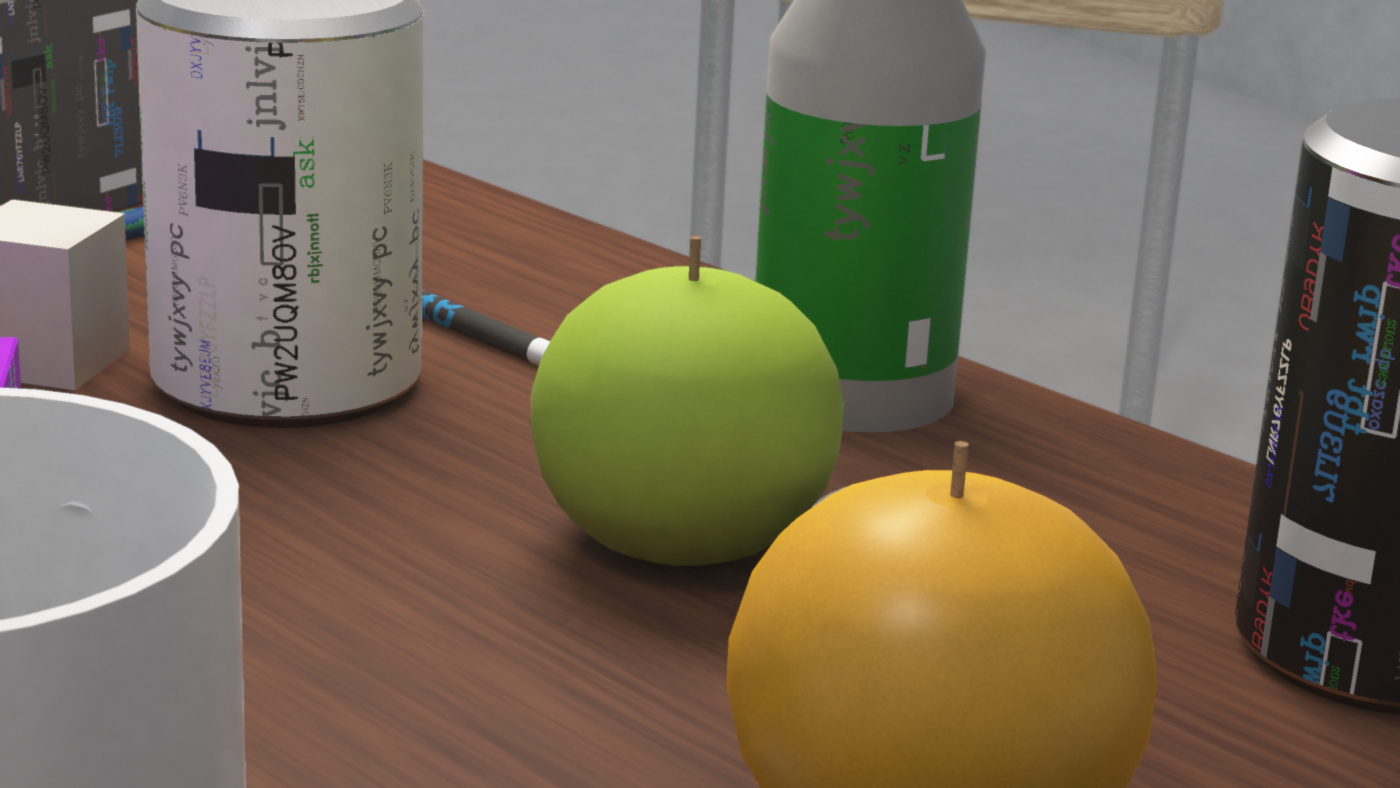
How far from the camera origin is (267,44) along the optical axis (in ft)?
1.98

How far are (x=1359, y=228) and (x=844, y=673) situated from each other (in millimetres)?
155

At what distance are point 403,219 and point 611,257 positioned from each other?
0.16m

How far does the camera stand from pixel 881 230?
0.64m

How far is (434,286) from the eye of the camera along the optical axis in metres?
0.76

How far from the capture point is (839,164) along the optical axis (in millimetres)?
637

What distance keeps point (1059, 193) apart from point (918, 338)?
2.42m

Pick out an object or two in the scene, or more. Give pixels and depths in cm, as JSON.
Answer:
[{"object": "can", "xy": [282, 205], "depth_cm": 62.0}]

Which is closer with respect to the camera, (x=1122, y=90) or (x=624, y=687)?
(x=624, y=687)

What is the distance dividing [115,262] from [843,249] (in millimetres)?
203

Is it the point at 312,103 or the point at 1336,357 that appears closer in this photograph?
the point at 1336,357

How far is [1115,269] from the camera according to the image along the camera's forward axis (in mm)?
2764

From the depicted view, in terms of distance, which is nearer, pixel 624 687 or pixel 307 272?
pixel 624 687

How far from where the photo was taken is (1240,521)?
62.0 cm

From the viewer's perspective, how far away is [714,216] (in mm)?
2084

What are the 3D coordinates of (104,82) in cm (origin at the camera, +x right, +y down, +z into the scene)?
(-19.3, -10.1, 79.3)

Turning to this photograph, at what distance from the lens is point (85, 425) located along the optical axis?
14.76 inches

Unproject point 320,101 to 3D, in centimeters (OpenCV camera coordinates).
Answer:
(-9.5, -7.3, 61.3)
